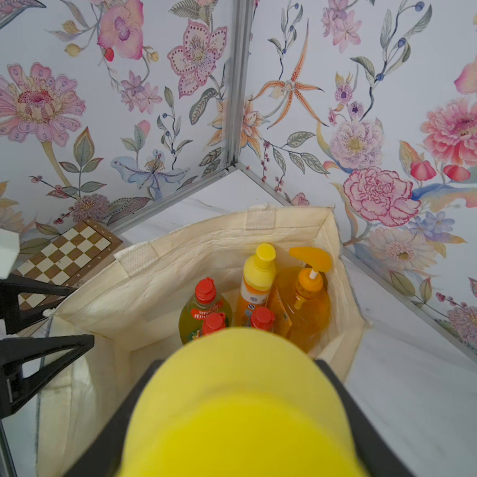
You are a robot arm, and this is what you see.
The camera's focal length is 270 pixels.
To grasp the yellow cap located at <260, 265>, what opening width is needed? -> 1.8 in
What's the range from the camera to the red cap located at <263, 317>? -> 14.0 in
